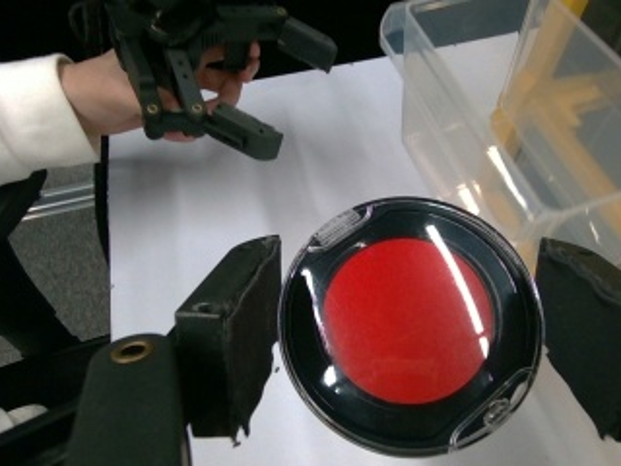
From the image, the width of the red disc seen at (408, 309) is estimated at 0.03 metres.
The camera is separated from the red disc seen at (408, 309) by 0.08 metres.
